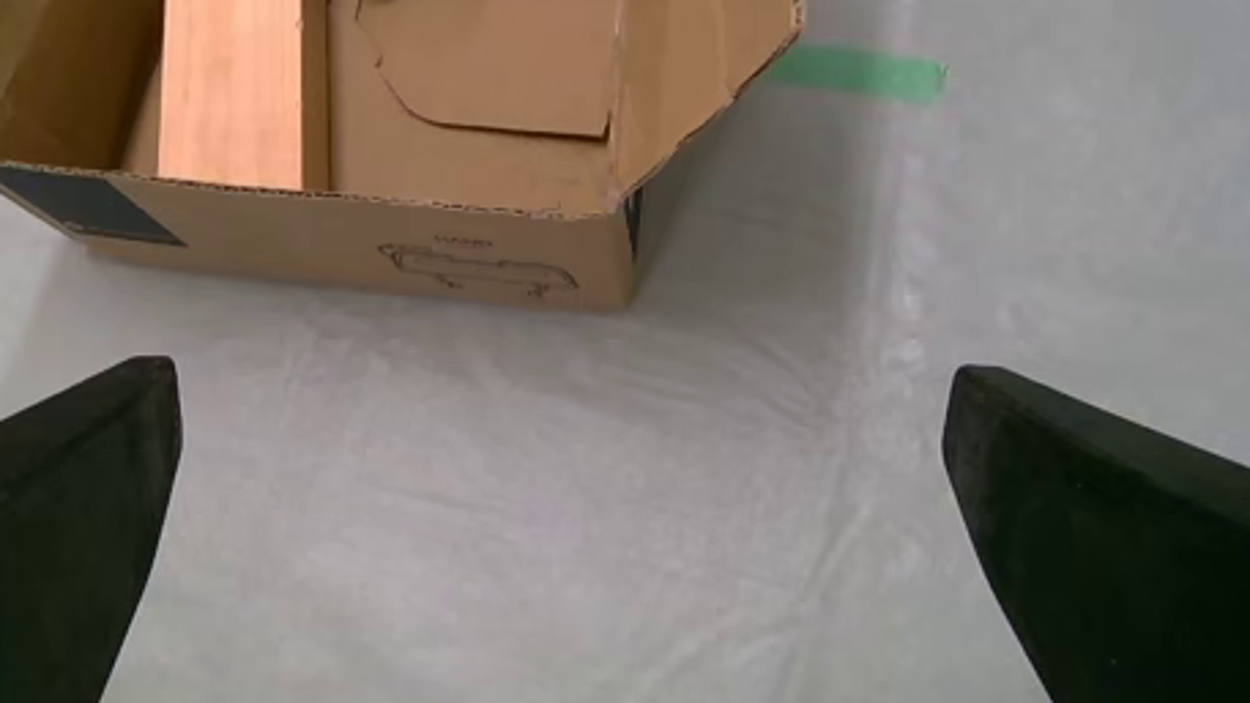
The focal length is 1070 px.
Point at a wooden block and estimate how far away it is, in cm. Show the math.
Location: (244, 9)
Edge pixels: (162, 64), (326, 64)
Apparent size = 326 - 162 = 164 px
True size ≈ 6.4 cm
Depth = focal length × true size / apparent size = 1070 × 6.4 / 164 = 41.8 cm
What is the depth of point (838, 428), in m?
0.363
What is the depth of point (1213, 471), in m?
0.081
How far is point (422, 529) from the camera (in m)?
0.377
